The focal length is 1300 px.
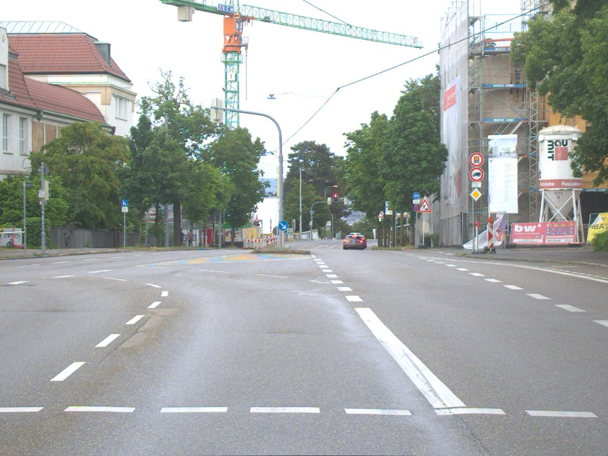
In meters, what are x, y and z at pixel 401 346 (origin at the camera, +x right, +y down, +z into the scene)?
(1.11, 1.34, 14.77)

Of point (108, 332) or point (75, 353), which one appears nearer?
point (75, 353)

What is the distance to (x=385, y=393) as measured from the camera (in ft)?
36.0

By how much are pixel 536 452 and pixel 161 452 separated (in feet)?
7.79

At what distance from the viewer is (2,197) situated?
68697mm

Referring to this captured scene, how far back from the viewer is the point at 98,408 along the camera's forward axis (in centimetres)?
1013

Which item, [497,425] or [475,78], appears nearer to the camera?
[497,425]

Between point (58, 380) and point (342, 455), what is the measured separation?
177 inches

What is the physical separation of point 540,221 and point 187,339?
5745 cm

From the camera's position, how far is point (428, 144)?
7624cm

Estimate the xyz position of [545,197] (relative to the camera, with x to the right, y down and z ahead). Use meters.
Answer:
(14.12, -1.80, 76.28)

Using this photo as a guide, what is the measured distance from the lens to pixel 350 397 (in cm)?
1067

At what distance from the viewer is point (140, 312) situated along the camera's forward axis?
19794mm

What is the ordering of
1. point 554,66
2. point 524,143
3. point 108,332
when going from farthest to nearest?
point 524,143 > point 554,66 > point 108,332

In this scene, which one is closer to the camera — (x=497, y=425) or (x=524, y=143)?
(x=497, y=425)

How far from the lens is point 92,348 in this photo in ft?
47.0

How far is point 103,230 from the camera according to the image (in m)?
79.8

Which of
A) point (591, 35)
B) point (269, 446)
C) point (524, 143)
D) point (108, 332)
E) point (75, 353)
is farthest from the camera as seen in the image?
point (524, 143)

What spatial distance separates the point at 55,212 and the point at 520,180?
2532 centimetres

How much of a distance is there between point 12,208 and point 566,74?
1287 inches

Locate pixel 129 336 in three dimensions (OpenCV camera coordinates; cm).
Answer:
(-215, 132, 1600)

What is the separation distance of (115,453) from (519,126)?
70.3 meters

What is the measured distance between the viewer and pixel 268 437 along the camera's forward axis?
28.8 ft
